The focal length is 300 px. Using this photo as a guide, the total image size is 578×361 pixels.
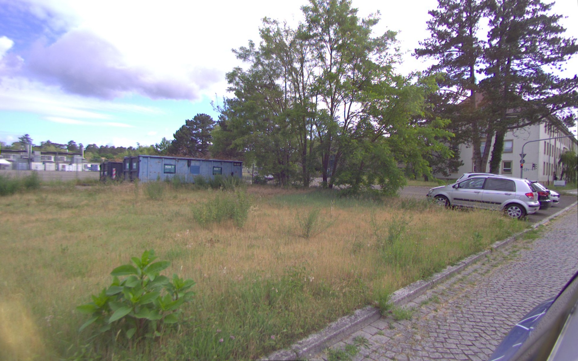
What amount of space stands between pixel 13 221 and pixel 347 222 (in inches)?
338

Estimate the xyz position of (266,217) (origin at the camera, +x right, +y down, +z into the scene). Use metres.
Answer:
(-0.56, 1.13, 8.83)

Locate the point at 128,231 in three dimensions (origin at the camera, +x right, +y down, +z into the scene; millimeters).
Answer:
(-3543, 1186, 6765)

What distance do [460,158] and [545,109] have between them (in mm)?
33788

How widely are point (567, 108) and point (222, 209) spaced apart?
32840 mm

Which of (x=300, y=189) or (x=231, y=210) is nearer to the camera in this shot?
(x=231, y=210)

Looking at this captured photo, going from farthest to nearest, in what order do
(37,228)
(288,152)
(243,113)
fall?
(288,152) > (243,113) > (37,228)

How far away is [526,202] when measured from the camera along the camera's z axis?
1036 cm

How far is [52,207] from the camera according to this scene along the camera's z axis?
9685 mm

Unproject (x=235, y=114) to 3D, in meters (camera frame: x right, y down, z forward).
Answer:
(-2.95, -3.56, 17.68)

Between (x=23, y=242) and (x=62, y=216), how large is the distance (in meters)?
3.18

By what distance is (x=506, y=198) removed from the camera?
10.8m

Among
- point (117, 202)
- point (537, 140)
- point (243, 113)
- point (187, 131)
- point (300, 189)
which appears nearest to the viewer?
point (117, 202)

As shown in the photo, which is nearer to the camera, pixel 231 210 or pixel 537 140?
pixel 231 210

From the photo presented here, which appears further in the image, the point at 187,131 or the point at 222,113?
the point at 187,131

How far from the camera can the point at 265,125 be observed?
55.2 feet

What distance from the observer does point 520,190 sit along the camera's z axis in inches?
414

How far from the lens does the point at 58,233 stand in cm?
603

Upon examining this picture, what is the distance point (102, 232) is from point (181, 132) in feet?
255

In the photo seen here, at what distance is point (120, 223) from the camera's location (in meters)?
7.47

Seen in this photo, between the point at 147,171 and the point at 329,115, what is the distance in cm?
978

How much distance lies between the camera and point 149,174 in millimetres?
15680

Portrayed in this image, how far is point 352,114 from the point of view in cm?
1514
